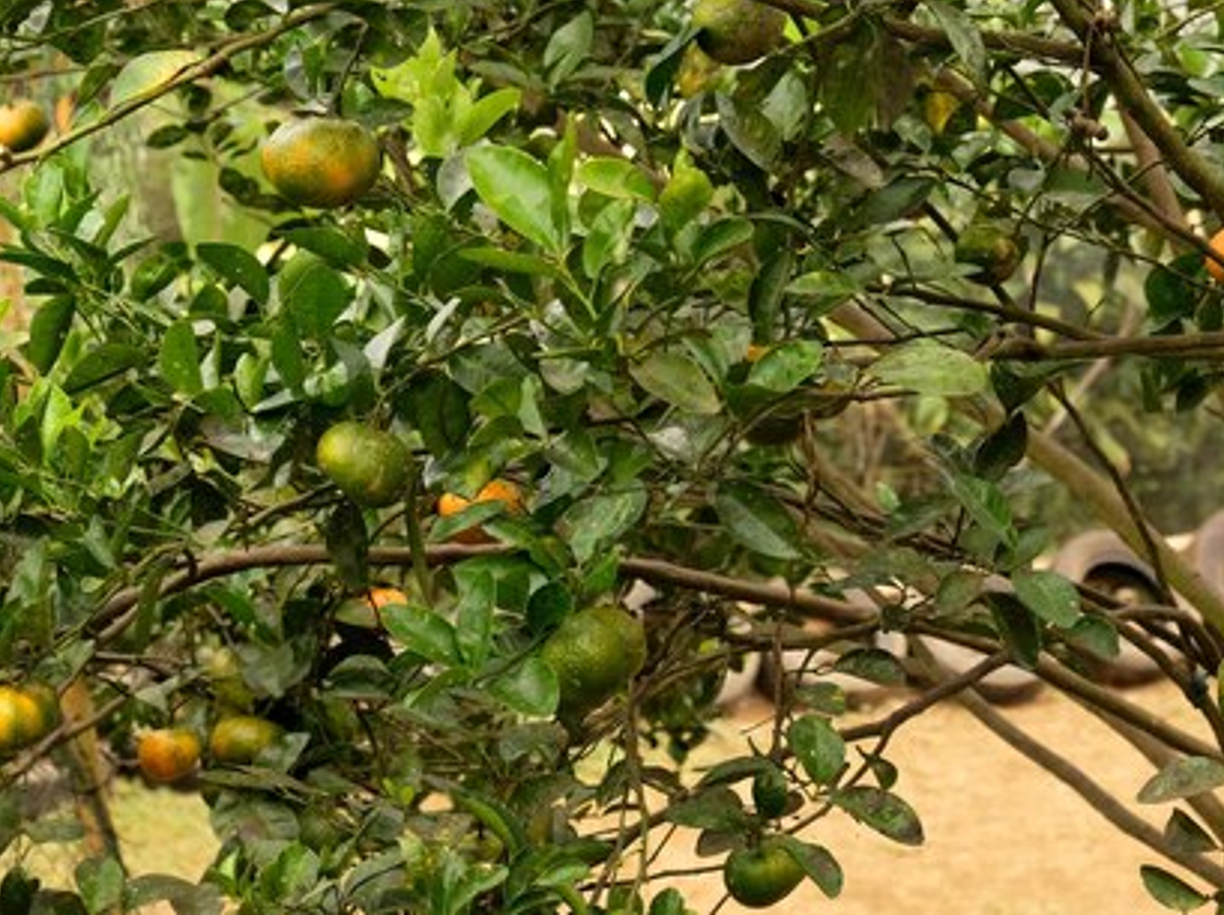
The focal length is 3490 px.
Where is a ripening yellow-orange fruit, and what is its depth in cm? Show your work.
Location: (321, 162)
Edge pixels: (258, 159), (378, 162)
Size in pixels = sqrt((378 - 258)^2 + (162 - 159)^2) = 120 px
Real size ≈ 6.0 cm
Distance = focal length * real size / size in pixels = 3490 * 6.0 / 120 = 174.5 cm
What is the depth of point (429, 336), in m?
1.636
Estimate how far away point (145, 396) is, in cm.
178.1
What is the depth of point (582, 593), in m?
1.609
